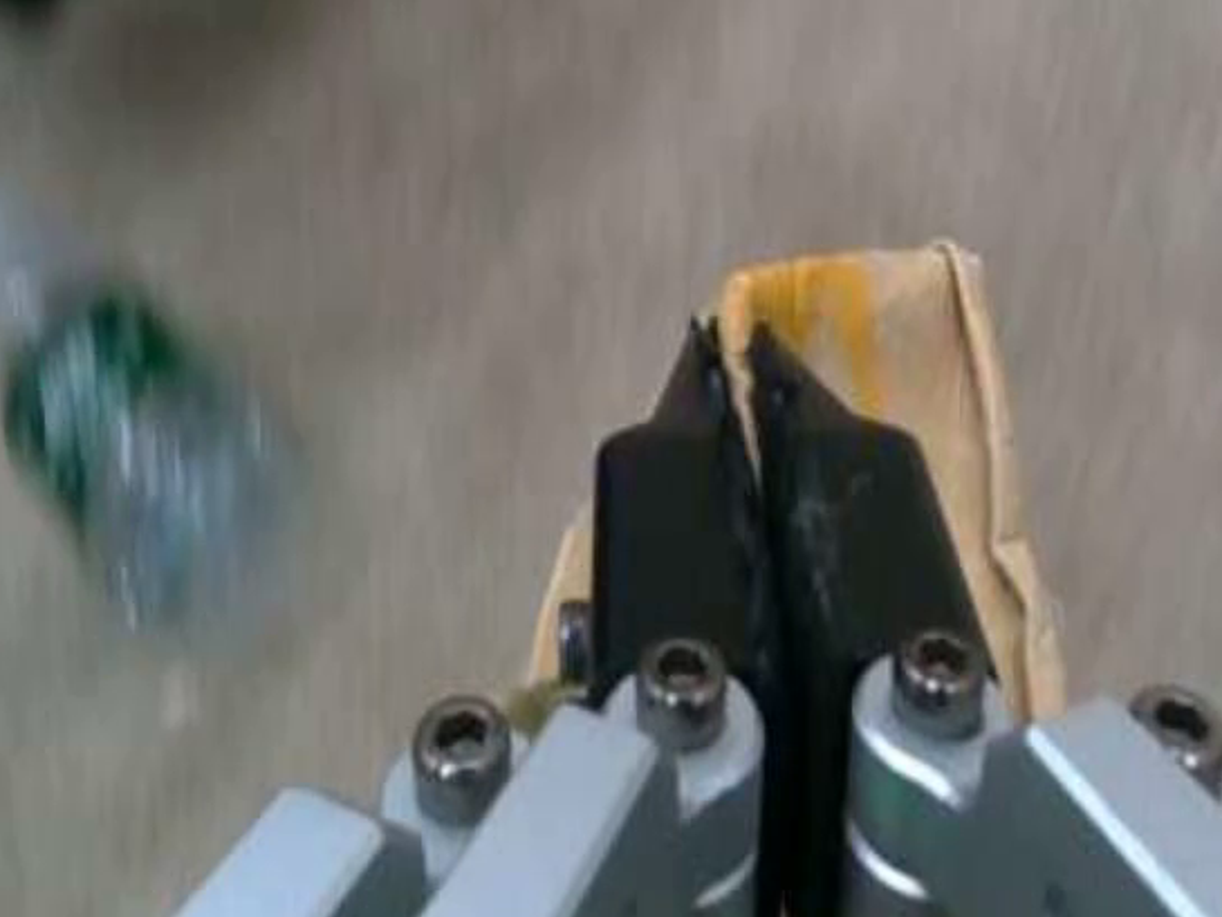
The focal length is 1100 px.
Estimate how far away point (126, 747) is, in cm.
31.5
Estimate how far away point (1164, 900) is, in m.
0.066
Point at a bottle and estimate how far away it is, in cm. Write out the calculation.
Location: (155, 458)
Endpoints: (9, 449), (176, 331)
Size in pixels = √((176 − 9)² + (449 − 331)²) = 204 px
Real size ≈ 5.6 cm
Depth = focal length × real size / size in pixels = 1100 × 5.6 / 204 = 30.2 cm
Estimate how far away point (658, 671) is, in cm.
9.1
